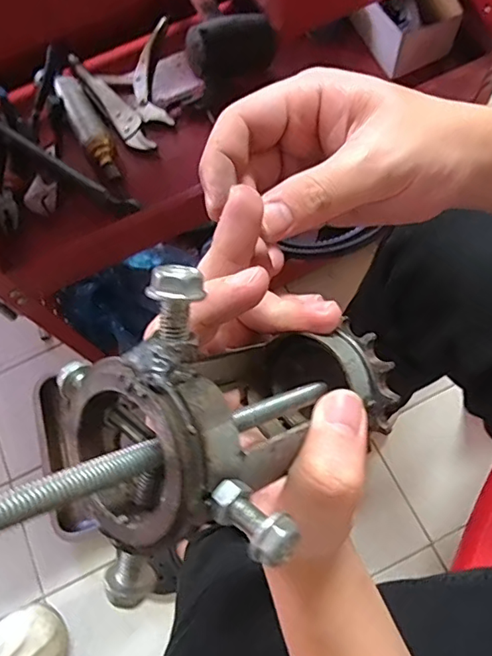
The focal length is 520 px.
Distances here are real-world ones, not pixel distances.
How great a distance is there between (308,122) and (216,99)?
0.51 m

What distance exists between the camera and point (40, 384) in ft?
2.92

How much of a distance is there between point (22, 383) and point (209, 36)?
674 millimetres

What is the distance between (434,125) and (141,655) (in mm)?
976

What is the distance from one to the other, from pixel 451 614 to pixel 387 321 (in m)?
0.24

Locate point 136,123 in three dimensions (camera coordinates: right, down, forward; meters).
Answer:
(-0.141, -0.264, 0.669)

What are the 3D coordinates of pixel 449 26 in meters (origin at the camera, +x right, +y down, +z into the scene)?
(0.248, -0.368, 0.630)

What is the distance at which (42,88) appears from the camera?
67.7 cm

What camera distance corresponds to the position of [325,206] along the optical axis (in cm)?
19.8

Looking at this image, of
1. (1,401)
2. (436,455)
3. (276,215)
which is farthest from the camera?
(1,401)

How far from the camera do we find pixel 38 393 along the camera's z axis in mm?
884

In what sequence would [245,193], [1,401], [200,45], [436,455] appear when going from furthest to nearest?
[1,401]
[436,455]
[200,45]
[245,193]

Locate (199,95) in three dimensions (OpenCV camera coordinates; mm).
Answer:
(-60, -302, 671)

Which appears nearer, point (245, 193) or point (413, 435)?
point (245, 193)

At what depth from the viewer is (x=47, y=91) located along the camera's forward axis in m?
0.68

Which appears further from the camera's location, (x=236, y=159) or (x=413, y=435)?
(x=413, y=435)

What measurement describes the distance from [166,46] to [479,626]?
30.11 inches

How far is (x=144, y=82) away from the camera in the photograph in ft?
2.24

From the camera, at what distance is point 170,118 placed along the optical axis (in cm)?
67.5

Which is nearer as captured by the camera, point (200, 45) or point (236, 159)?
point (236, 159)

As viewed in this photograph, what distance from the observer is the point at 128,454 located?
13.0cm

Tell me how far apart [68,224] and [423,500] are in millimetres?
679

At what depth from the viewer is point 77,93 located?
667mm
